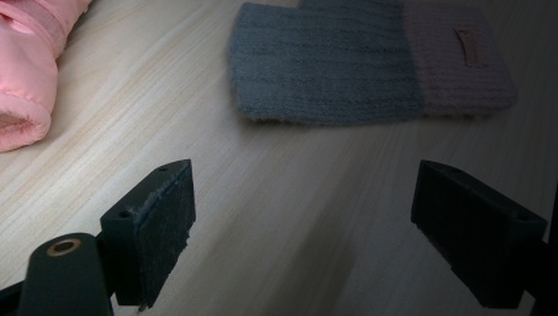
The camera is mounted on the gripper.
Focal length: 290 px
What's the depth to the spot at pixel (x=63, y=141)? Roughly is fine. 14 cm
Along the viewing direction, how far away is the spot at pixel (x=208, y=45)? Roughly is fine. 17 cm
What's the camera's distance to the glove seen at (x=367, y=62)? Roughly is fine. 16 cm
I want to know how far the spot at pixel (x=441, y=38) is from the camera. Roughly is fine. 16 cm
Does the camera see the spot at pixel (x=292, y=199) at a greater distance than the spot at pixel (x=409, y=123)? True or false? False
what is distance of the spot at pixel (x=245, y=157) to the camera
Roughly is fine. 14 cm
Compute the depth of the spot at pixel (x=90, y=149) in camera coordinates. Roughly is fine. 13 cm
